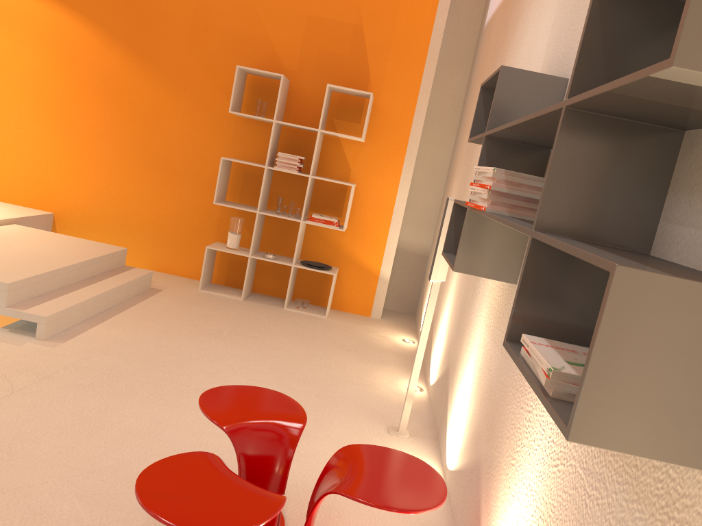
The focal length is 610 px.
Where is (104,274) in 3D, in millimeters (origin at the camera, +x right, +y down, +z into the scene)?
(-1934, 94, 4770)

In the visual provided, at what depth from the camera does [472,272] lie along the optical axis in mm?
2361

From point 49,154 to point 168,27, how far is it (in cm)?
165

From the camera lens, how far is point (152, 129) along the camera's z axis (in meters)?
5.68

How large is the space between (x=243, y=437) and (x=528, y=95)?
5.24 feet

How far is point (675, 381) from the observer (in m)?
0.85

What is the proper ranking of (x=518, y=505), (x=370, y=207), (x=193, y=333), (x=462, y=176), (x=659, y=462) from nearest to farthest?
(x=659, y=462) < (x=518, y=505) < (x=193, y=333) < (x=462, y=176) < (x=370, y=207)

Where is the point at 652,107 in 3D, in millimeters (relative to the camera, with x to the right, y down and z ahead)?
(537, -277, 1083)

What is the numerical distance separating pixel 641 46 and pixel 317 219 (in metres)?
4.18

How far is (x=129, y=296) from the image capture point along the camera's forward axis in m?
4.81

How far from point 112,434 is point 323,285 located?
3.25 metres

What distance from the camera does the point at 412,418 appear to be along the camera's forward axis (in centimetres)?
359

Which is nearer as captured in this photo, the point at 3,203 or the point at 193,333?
the point at 193,333

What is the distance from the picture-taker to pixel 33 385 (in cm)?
301

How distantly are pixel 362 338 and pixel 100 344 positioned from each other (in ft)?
6.91

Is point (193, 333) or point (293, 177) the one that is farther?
point (293, 177)

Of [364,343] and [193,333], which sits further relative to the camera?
[364,343]

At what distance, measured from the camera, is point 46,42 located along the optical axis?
561 cm

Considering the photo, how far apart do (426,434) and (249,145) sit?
333 cm

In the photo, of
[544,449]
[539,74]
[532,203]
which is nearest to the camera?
[544,449]

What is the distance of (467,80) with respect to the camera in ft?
19.4

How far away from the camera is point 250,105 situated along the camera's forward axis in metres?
5.59

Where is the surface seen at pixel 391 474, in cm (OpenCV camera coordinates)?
(13, 67, 193)
